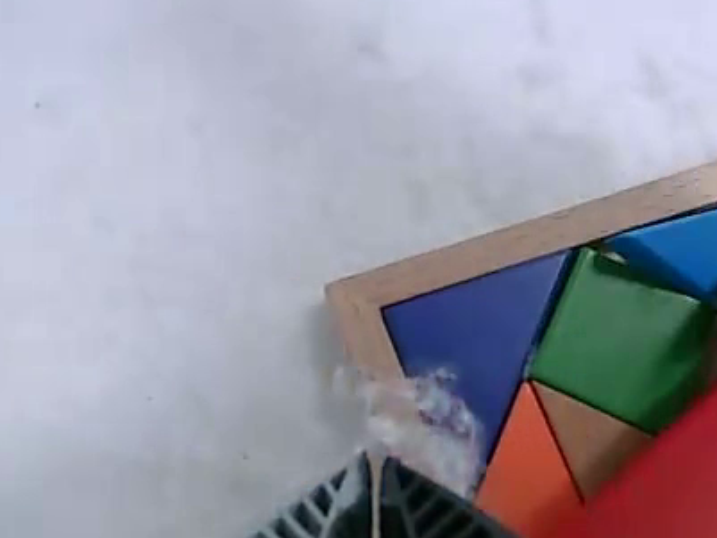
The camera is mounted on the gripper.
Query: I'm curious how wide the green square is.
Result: Something like 3.6 cm.
